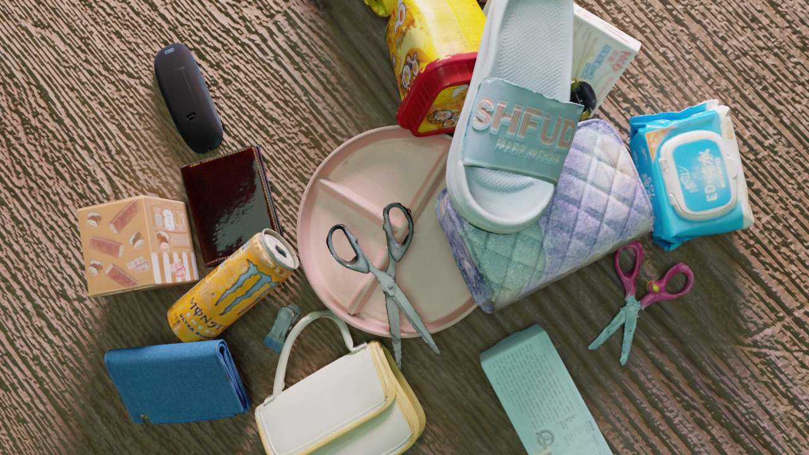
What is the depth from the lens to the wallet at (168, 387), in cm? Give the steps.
Edges: (116, 387), (240, 375)
True span across the view ≈ 13.5 cm
Span in the image = sqrt((240 - 116)^2 + (387 - 375)^2) = 125 px
Focal length ≈ 580 px
Distance = focal length * true span / span in the image = 580 * 13.5 / 125 = 62.6 cm
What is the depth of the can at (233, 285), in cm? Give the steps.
Edges: (176, 335), (287, 242)
True span across the view ≈ 15.8 cm
Span in the image = sqrt((287 - 176)^2 + (335 - 242)^2) = 145 px
Distance = focal length * true span / span in the image = 580 * 15.8 / 145 = 63.2 cm
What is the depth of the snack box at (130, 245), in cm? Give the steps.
Edges: (82, 252), (192, 236)
True span across the view ≈ 12.1 cm
Span in the image = sqrt((192 - 82)^2 + (252 - 236)^2) = 111 px
Distance = focal length * true span / span in the image = 580 * 12.1 / 111 = 63.2 cm
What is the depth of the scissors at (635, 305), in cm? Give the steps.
Edges: (640, 242), (590, 350)
True span across the view ≈ 12.4 cm
Span in the image = sqrt((640 - 590)^2 + (350 - 242)^2) = 119 px
Distance = focal length * true span / span in the image = 580 * 12.4 / 119 = 60.4 cm
